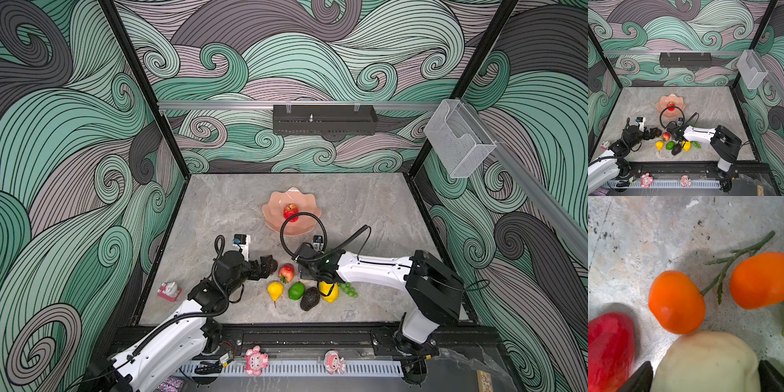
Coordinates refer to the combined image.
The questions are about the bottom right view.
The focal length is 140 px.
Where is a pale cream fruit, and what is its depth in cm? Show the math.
Position in the image: (705, 360)
Opposite edges: (655, 373), (758, 373)
Size in the image = 758 − 655 = 103 px
Real size ≈ 5.7 cm
Distance from the camera = focal length × real size ÷ size in the image = 140 × 5.7 ÷ 103 = 7.7 cm
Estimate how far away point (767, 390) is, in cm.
8.1
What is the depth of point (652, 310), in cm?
8.8
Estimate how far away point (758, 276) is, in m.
0.078
